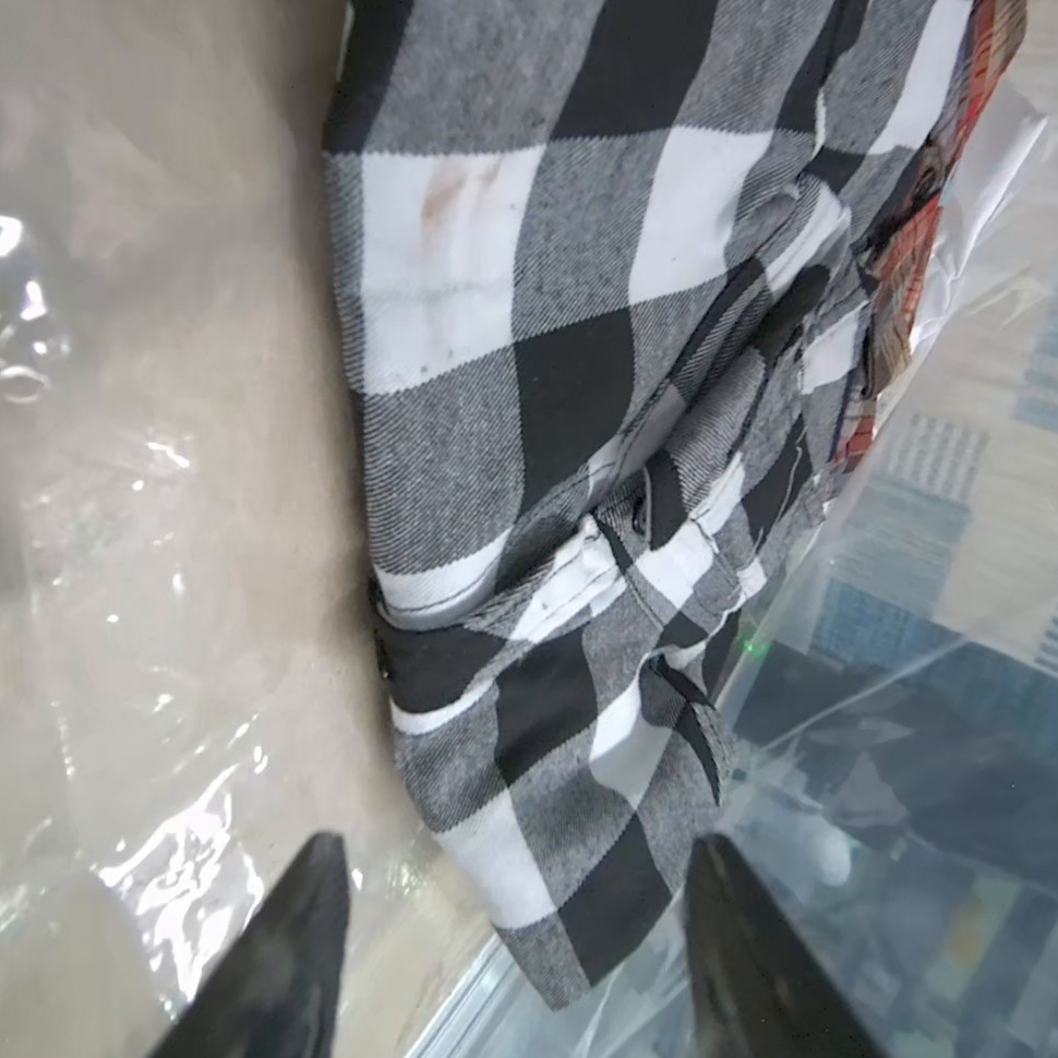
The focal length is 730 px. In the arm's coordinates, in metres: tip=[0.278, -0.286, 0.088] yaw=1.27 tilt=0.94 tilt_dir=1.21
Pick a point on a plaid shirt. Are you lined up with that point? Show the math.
Plaid shirt: at (658, 27)
Spot straight below the gripper: (212, 634)
Error right in the picture ≈ 0.083 m
Error up in the picture ≈ 0.090 m
Picture right, in the arm's axes = (cos(yaw), sin(yaw)) = (cos(1.27), sin(1.27)) = (0.296, 0.955)
Picture up, in the arm's axes = (-sin(yaw), cos(yaw)) = (-0.955, 0.296)
Move = error right × picture right + error up × picture up = 0.083 × (0.296, 0.955) + 0.090 × (-0.955, 0.296) = (-0.061, 0.106) m
Target = tip + move = (0.278, -0.286) + (-0.061, 0.106) = (0.217, -0.180) m
Distance to move = √((-0.061)² + 0.106²) = 0.122 m
Lined up (within 0.02 m)? 0.122 ≥ 0.02, so no
